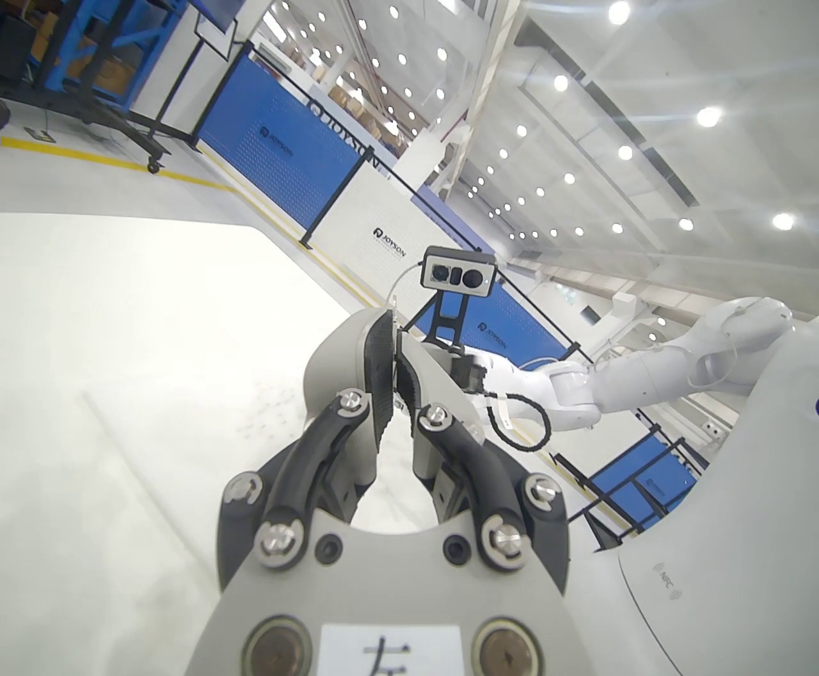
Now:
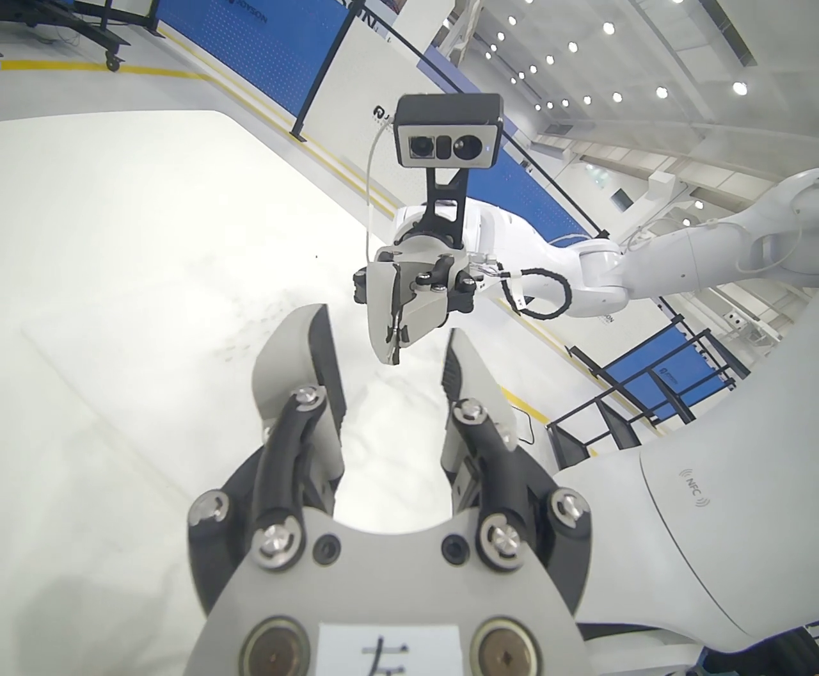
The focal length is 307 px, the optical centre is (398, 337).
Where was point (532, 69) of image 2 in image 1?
[506, 207]
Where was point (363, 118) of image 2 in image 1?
[363, 236]
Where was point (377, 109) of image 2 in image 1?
[377, 230]
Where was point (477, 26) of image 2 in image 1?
[462, 173]
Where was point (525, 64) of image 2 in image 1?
[500, 203]
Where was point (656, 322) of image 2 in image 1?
[636, 431]
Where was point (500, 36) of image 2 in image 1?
[480, 181]
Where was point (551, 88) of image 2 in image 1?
[522, 222]
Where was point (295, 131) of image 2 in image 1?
[304, 240]
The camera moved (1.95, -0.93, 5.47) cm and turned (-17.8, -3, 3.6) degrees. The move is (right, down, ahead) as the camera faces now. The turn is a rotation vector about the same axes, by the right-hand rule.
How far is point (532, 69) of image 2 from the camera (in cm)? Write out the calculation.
Match in image 1: (506, 207)
Lens distortion: too large to triangulate
Estimated depth ≈ 482.9 cm
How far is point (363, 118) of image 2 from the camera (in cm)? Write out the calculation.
Match in image 1: (363, 236)
Lens distortion: small
With the camera's turn undone = (363, 236) rotated by (17.8, 3, -3.6) degrees = (364, 117)
Disparity in x = 364 − 363 = 1 px, too small to triangulate
Estimated depth ≈ 238.1 cm
